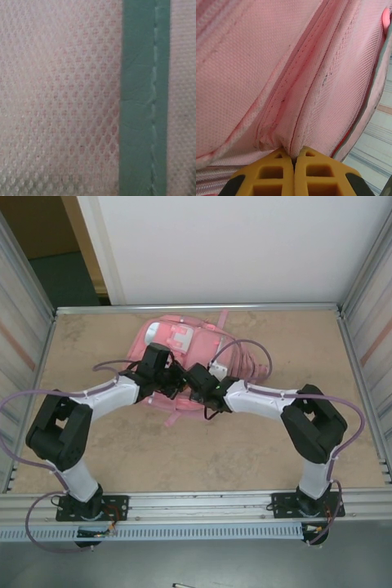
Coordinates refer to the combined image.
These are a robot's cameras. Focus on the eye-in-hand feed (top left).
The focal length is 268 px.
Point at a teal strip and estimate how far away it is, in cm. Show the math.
Pixel: (144, 84)
Opposite edges: (120, 77), (167, 78)
Span in pixels = √((167 - 120)² + (78 - 77)²) = 47 px
Actual span ≈ 1.1 cm
Depth = focal length × actual span / span in pixels = 268 × 1.1 / 47 = 6.3 cm
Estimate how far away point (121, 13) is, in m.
0.066
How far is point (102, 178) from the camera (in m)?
0.063
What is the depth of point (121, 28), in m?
0.066
